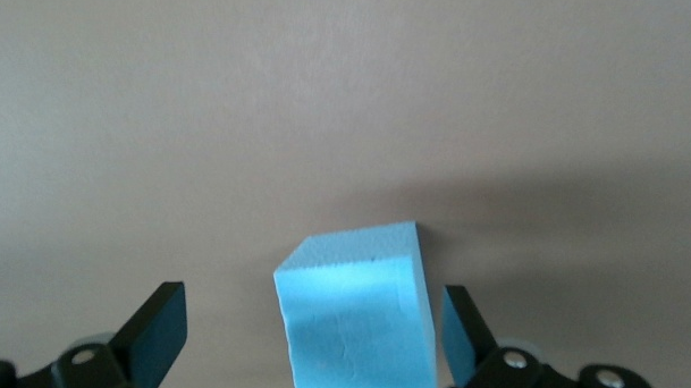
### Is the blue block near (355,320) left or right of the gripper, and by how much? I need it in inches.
right by 0.6

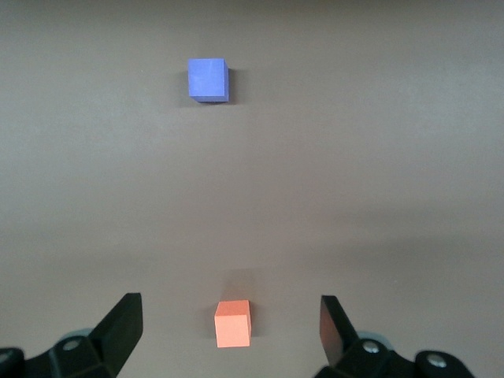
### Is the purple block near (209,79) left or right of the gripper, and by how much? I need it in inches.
left by 2.3

